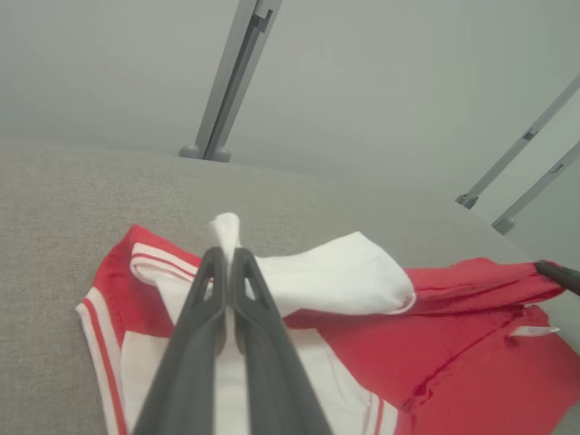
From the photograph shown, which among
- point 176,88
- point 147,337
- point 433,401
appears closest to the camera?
point 147,337

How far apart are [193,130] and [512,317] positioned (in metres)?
0.55

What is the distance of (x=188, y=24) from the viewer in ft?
1.62

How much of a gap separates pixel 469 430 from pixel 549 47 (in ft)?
3.43

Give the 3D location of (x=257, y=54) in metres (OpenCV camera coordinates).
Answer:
(-0.058, -0.286, 0.587)

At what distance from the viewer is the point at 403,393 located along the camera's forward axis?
220 millimetres

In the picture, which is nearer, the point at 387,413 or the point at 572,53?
the point at 387,413

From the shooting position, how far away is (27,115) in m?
0.45

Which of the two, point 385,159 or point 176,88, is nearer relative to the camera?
point 176,88

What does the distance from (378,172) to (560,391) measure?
71.4 centimetres

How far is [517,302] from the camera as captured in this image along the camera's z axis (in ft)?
1.15

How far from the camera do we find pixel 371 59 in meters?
0.70

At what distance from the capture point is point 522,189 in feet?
3.90

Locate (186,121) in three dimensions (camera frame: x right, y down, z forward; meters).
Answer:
(-0.193, -0.178, 0.598)

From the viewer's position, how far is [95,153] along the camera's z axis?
280mm

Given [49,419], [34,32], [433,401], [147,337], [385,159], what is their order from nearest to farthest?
[49,419] → [147,337] → [433,401] → [34,32] → [385,159]

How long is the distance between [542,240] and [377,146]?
0.68m

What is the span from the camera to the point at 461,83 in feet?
2.85

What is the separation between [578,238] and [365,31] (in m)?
0.92

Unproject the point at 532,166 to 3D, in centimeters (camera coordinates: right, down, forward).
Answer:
(76.4, -15.9, 116.5)

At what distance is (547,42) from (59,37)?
1.08 m

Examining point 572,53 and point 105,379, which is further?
point 572,53

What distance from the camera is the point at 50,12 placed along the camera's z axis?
39.5cm
